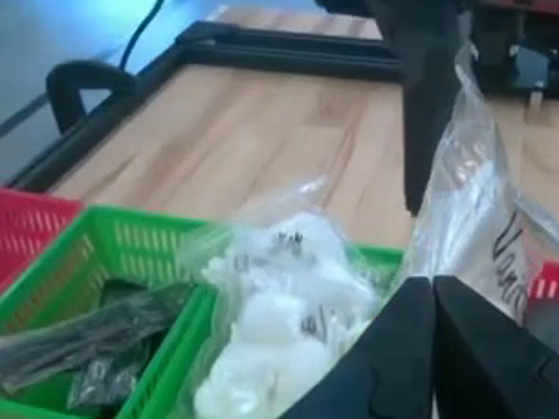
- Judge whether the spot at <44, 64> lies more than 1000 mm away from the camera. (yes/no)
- yes
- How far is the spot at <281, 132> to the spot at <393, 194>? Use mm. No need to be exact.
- 151 mm
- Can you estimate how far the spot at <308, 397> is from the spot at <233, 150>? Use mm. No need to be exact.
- 529 mm
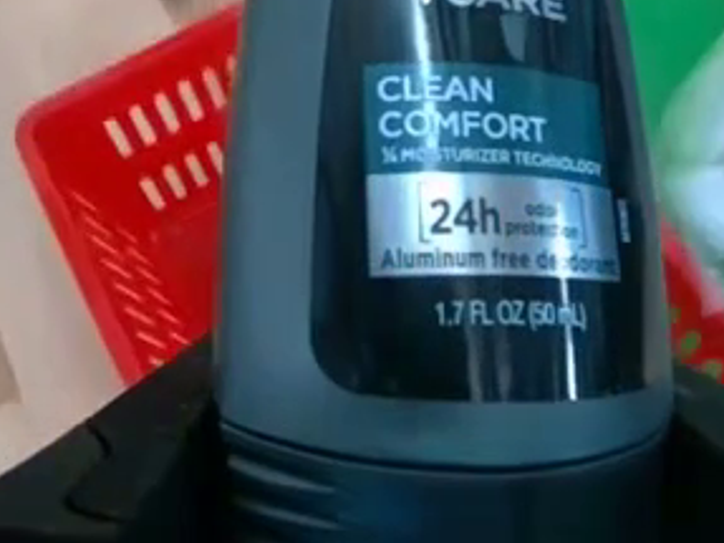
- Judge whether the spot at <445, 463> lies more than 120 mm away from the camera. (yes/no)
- no
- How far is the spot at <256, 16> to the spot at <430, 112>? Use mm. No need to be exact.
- 22 mm
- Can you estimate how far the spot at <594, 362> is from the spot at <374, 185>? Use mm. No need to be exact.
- 25 mm
